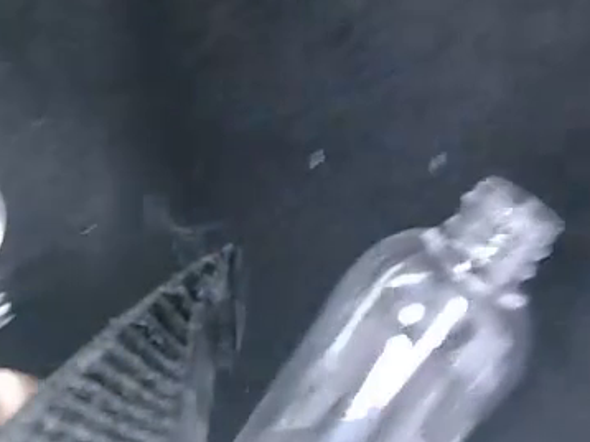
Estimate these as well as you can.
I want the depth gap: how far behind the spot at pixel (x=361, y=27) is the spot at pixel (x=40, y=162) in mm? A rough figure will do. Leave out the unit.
34
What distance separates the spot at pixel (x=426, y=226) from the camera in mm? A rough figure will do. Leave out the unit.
179
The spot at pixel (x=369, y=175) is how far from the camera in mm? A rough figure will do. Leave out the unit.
179
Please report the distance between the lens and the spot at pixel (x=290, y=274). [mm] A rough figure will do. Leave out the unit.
193
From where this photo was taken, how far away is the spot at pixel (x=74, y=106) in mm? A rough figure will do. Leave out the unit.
196
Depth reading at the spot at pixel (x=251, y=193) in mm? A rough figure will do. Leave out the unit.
189
